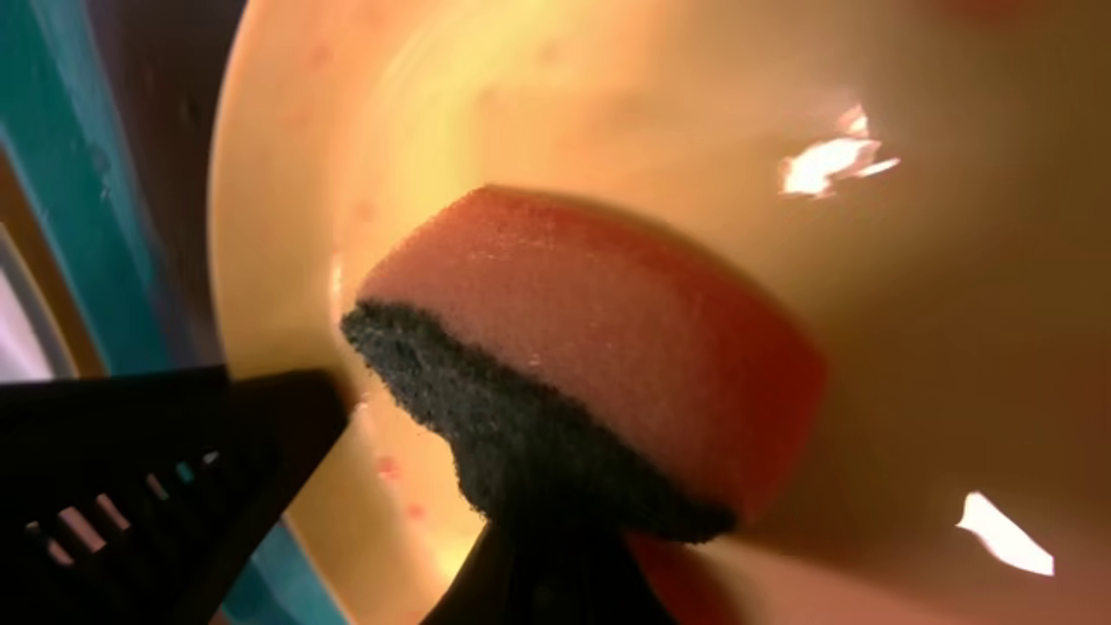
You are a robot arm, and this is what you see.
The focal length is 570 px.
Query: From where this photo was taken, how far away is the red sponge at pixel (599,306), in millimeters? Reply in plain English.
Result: Looking through the camera, the red sponge at pixel (599,306) is about 78 mm away.
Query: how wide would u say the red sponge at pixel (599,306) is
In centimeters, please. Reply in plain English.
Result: The real width of the red sponge at pixel (599,306) is roughly 2.6 cm.
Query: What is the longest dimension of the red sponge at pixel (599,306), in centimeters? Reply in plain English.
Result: Physically, the red sponge at pixel (599,306) is about 6.5 cm in length.
